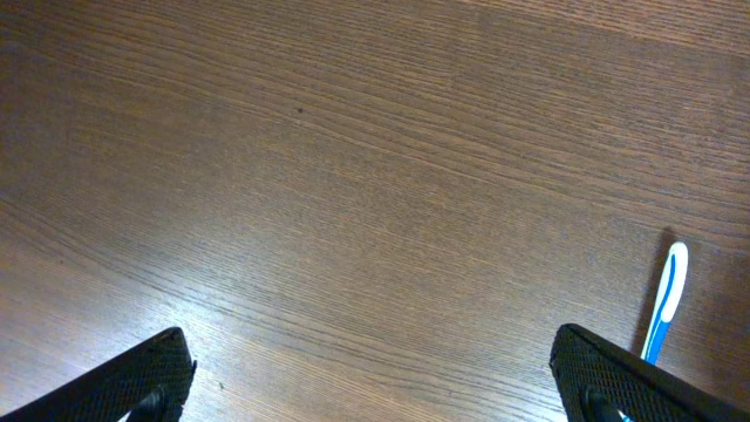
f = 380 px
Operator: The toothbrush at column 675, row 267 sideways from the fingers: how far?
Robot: For the toothbrush at column 675, row 267: 18.4cm to the right.
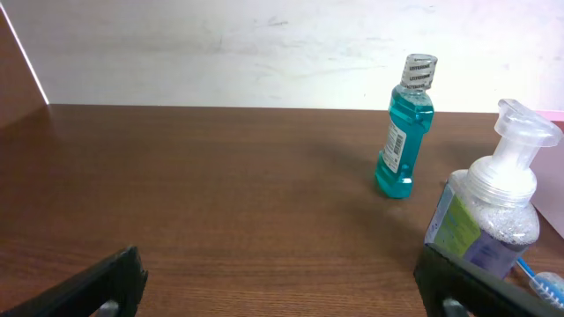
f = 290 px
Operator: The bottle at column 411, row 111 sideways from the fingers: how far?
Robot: For the bottle at column 411, row 111: 14.3cm to the right.
